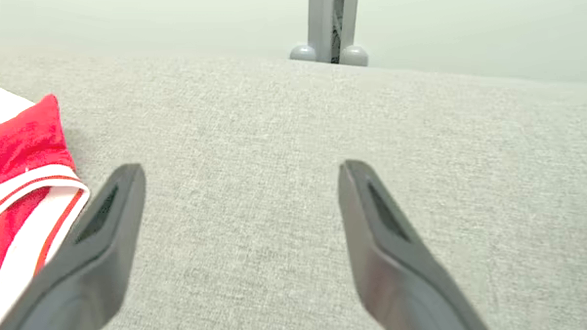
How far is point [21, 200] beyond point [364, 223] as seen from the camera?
Measured from the camera, point [21, 200] sits behind point [364, 223] by 5.7 inches.
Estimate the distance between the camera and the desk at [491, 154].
Looking through the camera, the desk at [491, 154] is about 11.9 inches away.
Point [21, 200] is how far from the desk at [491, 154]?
A string stretched from the desk at [491, 154] to point [21, 200] would measure 10.5 inches.
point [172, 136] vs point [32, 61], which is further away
Between point [172, 136] and point [32, 61], the one lying at greater depth is point [32, 61].
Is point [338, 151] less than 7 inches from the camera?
No
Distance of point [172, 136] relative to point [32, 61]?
Point [172, 136] lies at a distance from point [32, 61] of about 7.9 inches.
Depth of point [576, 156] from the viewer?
The distance between the lens and point [576, 156] is 12.0 inches.
